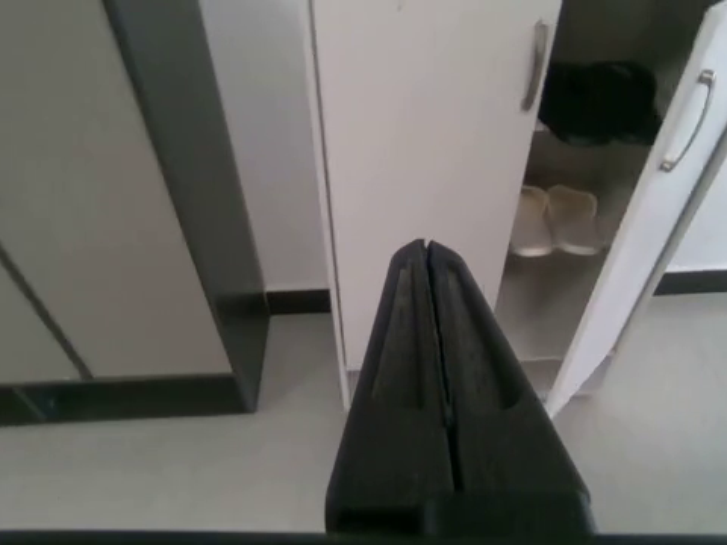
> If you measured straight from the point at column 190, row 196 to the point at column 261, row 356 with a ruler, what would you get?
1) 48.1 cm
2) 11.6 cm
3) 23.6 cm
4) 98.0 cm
1)
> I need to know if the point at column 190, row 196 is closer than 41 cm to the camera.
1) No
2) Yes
1)
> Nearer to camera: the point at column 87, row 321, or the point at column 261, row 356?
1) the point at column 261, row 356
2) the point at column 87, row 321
2)
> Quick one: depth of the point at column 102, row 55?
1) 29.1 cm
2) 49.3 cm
2)
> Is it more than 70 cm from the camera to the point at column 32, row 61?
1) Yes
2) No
2)
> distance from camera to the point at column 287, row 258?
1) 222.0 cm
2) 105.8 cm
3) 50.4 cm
2)
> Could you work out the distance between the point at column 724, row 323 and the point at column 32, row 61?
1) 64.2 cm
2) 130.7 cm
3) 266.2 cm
2)
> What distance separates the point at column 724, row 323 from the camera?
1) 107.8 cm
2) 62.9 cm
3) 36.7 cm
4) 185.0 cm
1)
